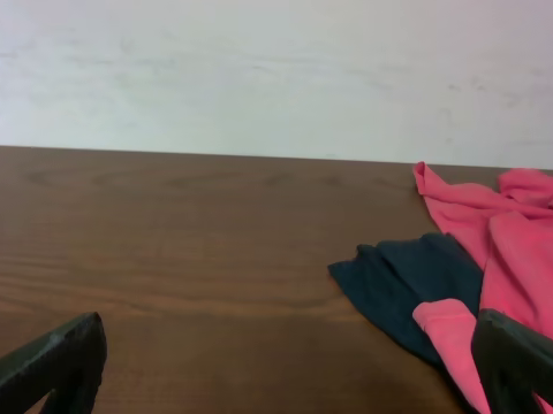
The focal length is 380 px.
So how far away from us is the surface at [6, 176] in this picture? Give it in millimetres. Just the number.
516
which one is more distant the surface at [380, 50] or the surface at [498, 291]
surface at [380, 50]
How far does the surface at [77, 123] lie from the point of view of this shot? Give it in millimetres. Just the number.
585
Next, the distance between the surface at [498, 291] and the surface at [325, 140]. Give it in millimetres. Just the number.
349
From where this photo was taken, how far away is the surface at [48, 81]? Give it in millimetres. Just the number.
554
